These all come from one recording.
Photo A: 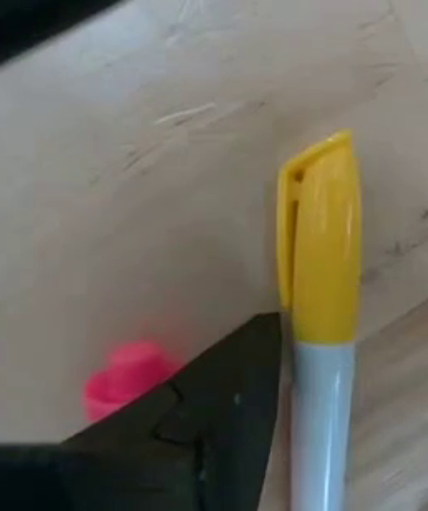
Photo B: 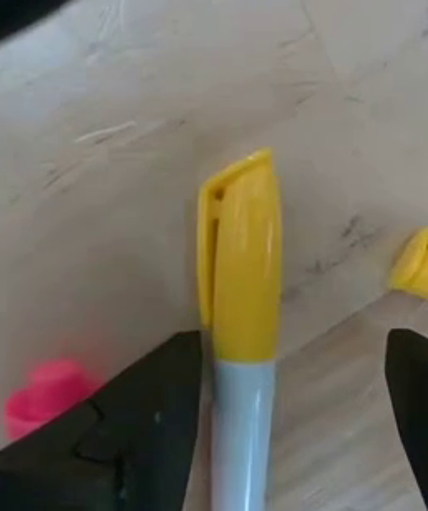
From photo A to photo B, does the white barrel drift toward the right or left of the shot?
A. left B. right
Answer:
A. left
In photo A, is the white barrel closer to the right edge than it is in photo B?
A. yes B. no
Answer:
A. yes
